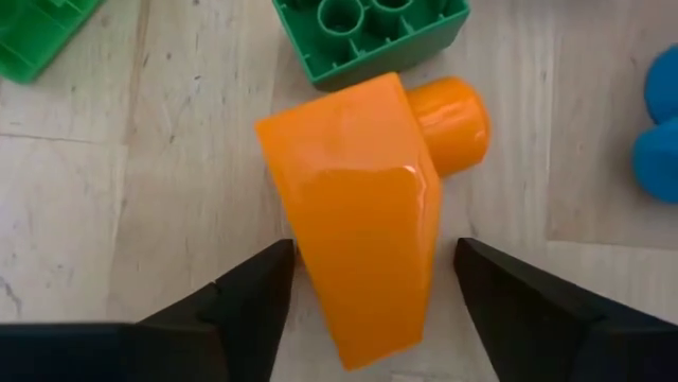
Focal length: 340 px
> What's the depth to the surface at (360,189) in metres?
0.080m
> From the camera's point of view, which is nearer: the orange plastic wedge-shaped brick located at (366,207) or the surface at (643,98)?
The orange plastic wedge-shaped brick located at (366,207)
> Find out if the surface at (170,238) is farther than 0.059m from the camera
Yes or no?
Yes
> For this image, determine the depth of the surface at (132,45). (in metres)
0.117m
> How much distance separates the camera from the surface at (628,296) in metres?
0.110m
